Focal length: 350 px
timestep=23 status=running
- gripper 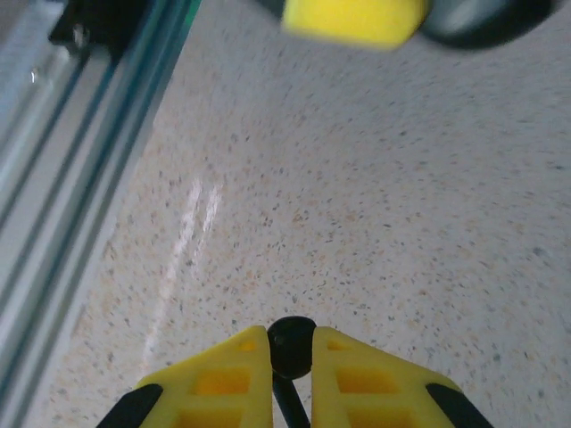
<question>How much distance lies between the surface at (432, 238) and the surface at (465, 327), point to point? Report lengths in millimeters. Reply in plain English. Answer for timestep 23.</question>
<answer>Best guess: 56 millimetres.</answer>
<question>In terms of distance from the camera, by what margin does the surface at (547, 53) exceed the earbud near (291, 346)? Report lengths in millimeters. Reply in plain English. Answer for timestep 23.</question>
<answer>Around 183 millimetres deeper.</answer>
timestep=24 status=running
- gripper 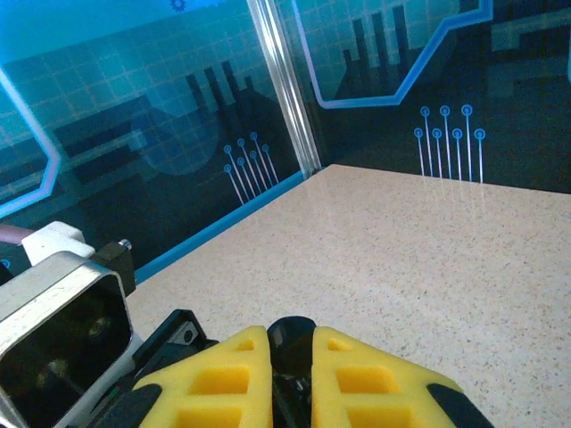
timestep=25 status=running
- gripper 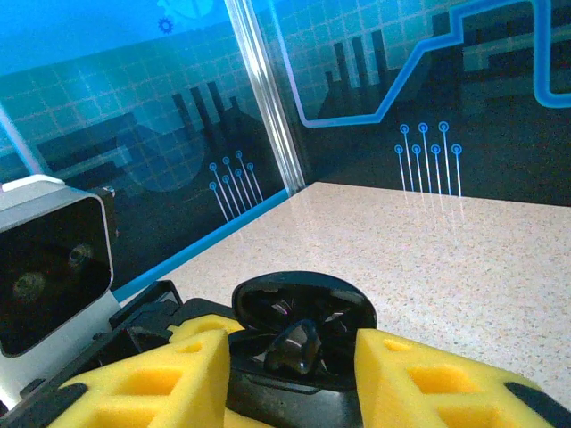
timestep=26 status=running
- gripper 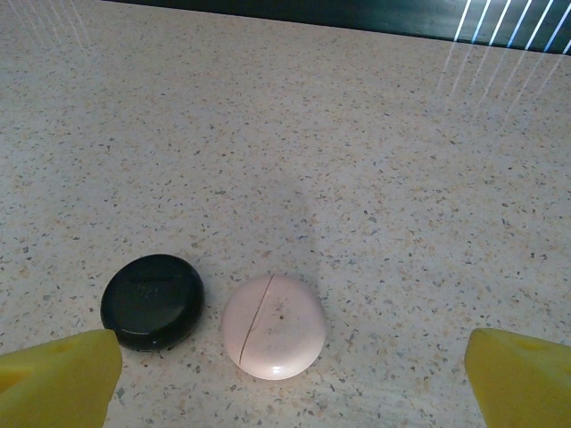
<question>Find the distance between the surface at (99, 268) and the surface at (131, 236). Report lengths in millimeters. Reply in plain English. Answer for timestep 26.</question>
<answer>Around 26 millimetres.</answer>
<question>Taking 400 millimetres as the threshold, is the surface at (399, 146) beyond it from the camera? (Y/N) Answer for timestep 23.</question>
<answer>N</answer>
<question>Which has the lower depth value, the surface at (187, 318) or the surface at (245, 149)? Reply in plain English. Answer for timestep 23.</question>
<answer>That's the surface at (187, 318).</answer>
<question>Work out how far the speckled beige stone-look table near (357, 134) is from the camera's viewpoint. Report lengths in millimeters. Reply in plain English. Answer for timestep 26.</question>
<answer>277 millimetres or so.</answer>
